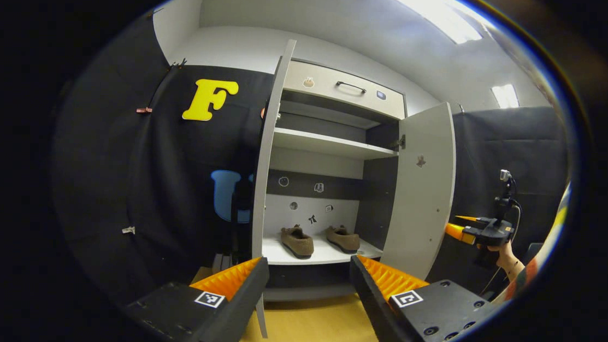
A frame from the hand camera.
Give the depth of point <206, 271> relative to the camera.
75 centimeters

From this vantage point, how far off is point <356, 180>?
85 centimeters

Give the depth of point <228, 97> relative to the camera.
93 centimeters

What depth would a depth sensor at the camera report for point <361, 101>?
59 centimeters

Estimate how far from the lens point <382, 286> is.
8 centimeters

